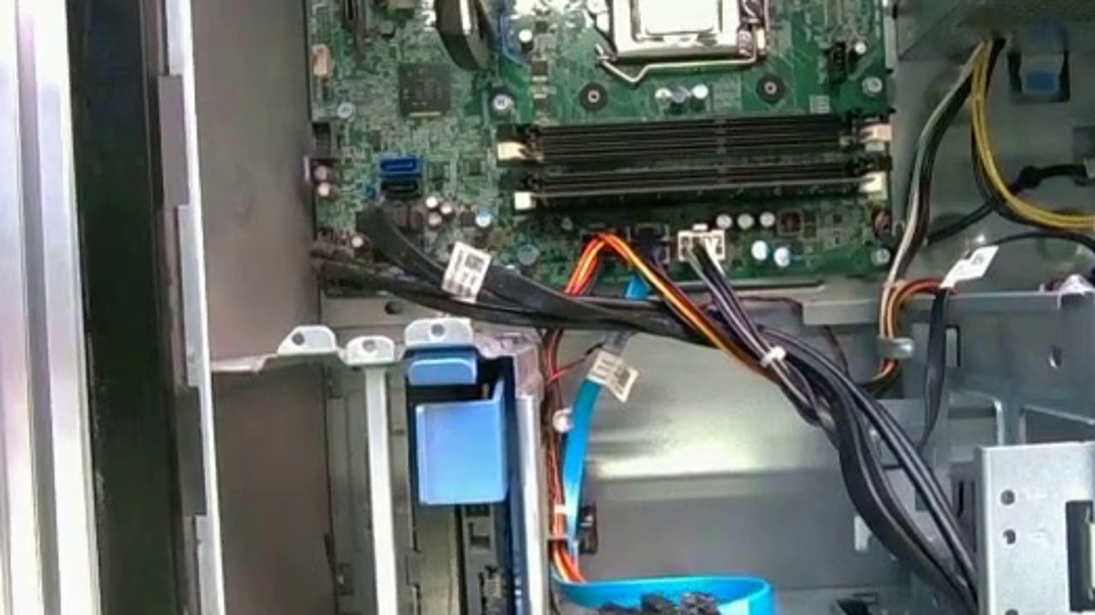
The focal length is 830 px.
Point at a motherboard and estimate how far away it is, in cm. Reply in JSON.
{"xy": [593, 24], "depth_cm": 35.2}
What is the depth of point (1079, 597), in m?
0.209
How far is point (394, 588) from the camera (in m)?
0.217
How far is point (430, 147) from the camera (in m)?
0.351
